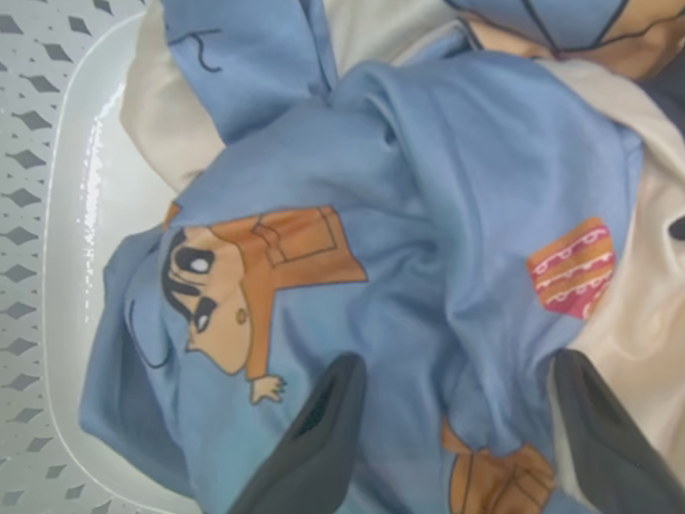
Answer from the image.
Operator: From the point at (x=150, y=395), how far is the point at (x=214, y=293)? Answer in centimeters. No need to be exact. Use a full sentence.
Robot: The straight-line distance between the point at (x=150, y=395) and the point at (x=214, y=293) is 4cm.
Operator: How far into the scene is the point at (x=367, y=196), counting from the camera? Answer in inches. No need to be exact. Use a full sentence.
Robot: Measured from the camera, the point at (x=367, y=196) is 4in away.
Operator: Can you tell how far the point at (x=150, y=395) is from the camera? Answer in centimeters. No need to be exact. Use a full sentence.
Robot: The distance between the lens and the point at (x=150, y=395) is 13cm.
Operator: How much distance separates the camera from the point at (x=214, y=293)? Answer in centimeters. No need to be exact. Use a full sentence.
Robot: The range from the camera to the point at (x=214, y=293) is 11cm.
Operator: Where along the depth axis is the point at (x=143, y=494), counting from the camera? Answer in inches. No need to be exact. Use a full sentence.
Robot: The estimated depth of the point at (x=143, y=494) from the camera is 7in.
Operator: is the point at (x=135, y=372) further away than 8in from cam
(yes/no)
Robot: no
